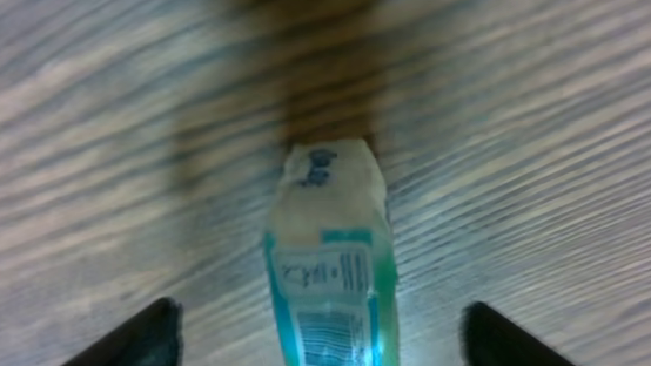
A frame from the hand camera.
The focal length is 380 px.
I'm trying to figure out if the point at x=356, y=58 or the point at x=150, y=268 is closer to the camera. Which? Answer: point at x=356, y=58
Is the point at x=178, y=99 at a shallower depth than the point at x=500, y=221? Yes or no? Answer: Yes
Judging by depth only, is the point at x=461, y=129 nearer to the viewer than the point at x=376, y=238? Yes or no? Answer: No
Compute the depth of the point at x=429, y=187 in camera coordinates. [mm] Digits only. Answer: 123
